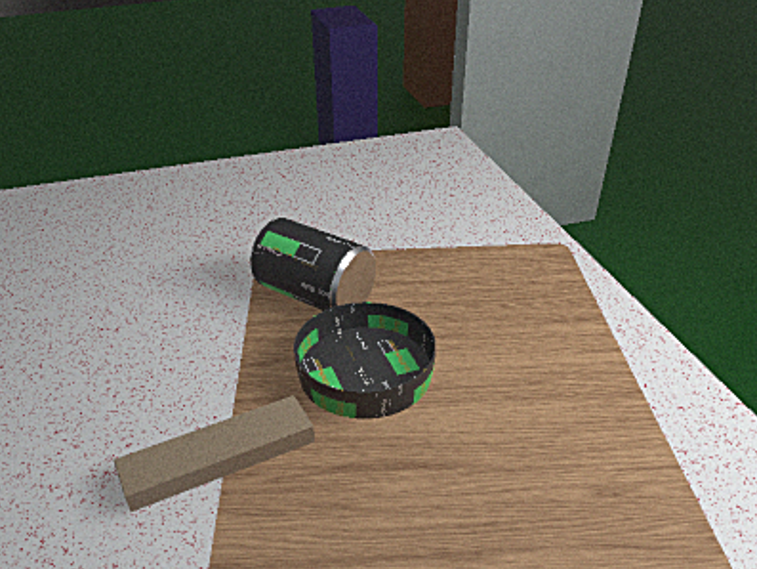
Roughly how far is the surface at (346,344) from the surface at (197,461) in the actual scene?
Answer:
~7.5 inches
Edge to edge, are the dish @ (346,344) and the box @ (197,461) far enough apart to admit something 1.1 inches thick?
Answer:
no
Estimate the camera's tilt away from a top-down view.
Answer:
~56 degrees
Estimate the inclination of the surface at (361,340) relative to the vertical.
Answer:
~90 degrees
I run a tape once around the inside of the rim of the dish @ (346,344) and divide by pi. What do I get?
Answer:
~4.8 inches
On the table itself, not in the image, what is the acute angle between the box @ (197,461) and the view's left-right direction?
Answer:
~28 degrees
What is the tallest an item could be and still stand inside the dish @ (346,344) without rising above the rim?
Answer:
~1.1 inches
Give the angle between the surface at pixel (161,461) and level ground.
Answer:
~0 degrees
